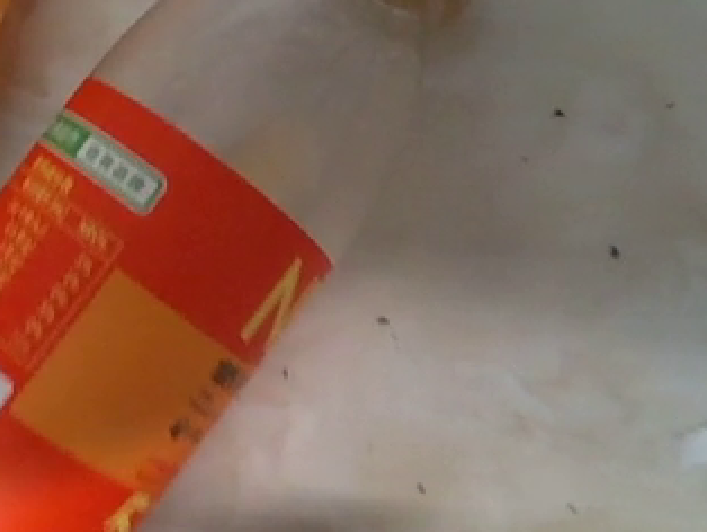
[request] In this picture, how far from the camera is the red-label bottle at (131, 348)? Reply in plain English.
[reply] 5.4 inches, roughly.
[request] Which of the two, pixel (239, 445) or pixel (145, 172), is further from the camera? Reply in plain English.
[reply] Pixel (239, 445) sits farther back.
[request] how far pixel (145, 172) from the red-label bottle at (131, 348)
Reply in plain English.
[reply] Looks like 1.1 inches.
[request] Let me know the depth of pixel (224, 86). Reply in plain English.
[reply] About 5.7 inches.
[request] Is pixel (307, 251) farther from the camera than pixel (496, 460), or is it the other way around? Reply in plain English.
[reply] Pixel (496, 460) is further.
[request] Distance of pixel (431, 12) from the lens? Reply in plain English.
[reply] The camera is 6.7 inches from pixel (431, 12).
